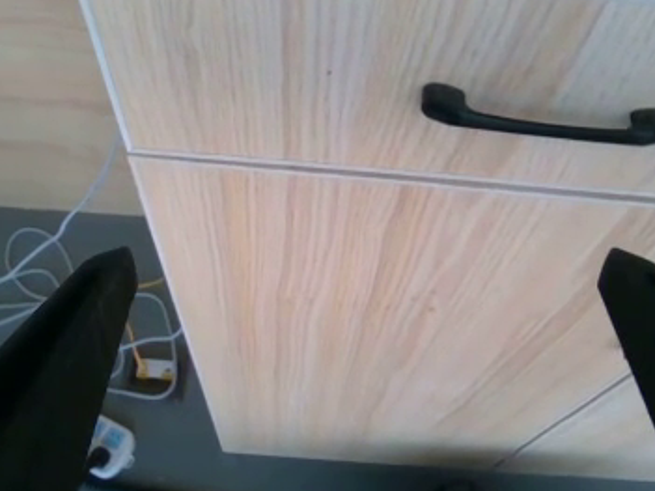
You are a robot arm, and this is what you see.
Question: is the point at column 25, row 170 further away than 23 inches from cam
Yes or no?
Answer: Yes.

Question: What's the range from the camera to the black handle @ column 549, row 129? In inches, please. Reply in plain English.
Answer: Roughly 11.7 inches.

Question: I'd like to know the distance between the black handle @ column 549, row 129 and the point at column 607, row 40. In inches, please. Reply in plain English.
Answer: Looks like 1.7 inches.

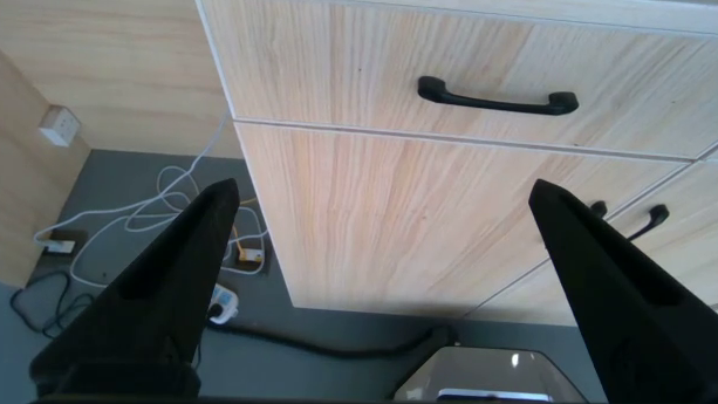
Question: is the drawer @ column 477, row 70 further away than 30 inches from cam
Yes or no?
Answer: No.

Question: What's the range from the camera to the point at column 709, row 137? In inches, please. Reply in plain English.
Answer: Roughly 13.4 inches.

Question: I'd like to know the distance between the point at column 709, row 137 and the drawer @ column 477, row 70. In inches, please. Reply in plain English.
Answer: Looks like 9.0 inches.

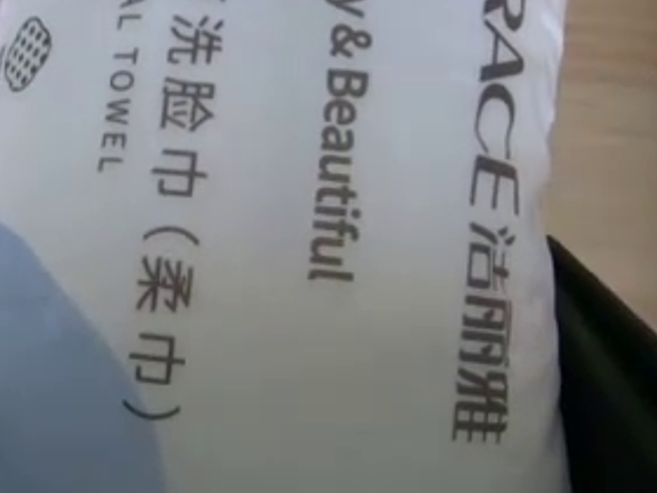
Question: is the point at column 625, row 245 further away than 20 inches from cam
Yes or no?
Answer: No.

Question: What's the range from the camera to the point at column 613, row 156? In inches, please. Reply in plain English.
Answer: Roughly 11.1 inches.

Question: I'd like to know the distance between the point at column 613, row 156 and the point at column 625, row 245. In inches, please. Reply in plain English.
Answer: Looks like 1.3 inches.

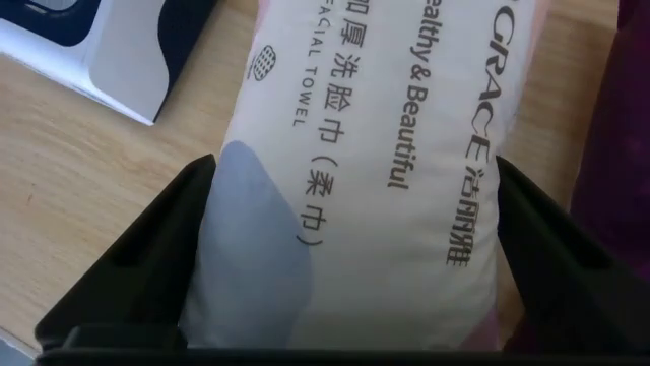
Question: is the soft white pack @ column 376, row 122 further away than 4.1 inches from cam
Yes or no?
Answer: No.

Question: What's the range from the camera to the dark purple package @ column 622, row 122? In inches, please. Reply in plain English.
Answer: Roughly 5.7 inches.

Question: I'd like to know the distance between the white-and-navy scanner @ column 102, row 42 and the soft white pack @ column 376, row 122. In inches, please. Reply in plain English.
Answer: Looks like 5.0 inches.

